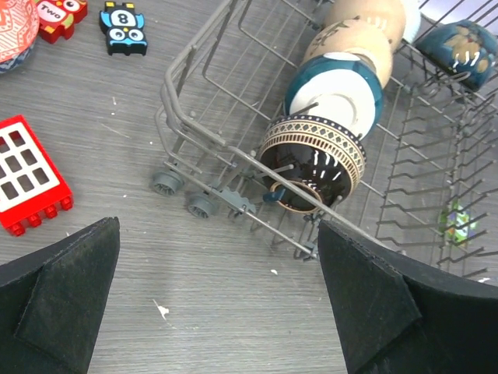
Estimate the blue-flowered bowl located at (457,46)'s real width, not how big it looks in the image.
Maybe 10.1 cm.

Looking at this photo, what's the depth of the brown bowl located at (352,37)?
The brown bowl located at (352,37) sits about 40.2 cm away.

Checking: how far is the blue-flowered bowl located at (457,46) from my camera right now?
Maybe 48.0 cm.

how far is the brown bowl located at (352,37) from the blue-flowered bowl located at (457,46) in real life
~20.0 cm

